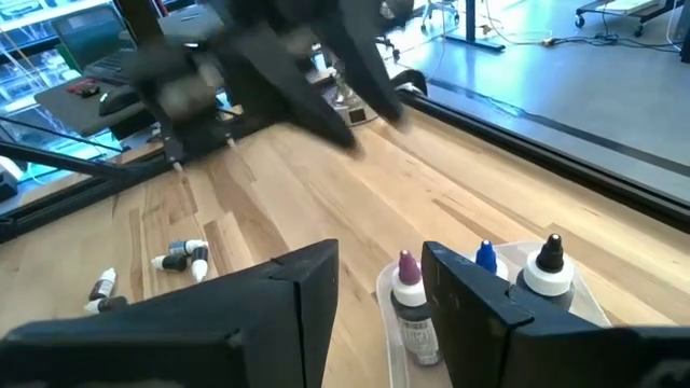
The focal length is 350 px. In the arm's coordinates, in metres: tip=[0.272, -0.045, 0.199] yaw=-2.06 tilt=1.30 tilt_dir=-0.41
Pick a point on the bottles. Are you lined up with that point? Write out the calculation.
Bottles: pixel (415, 316)
Where the gripper would land if lowered straight down: below the picture
Gap right in the picture: about -0.002 m
Gap up in the picture: about 0.068 m
Picture right, in the arm's axes = (cos(yaw), sin(yaw)) = (cos(-2.06), sin(-2.06)) = (-0.470, -0.883)
Picture up, in the arm's axes = (-sin(yaw), cos(yaw)) = (0.883, -0.470)
Move = gap right * picture right + gap up * picture up = -0.002 * (-0.470, -0.883) + 0.068 * (0.883, -0.470) = (0.061, -0.030) m
Target = tip + move = (0.272, -0.045) + (0.061, -0.030) = (0.333, -0.075) m
Length of the move = sqrt(0.061^2 + (-0.030)^2) = 0.068 m
Lined up (within 0.02 m)? 0.068 >= 0.02, so no
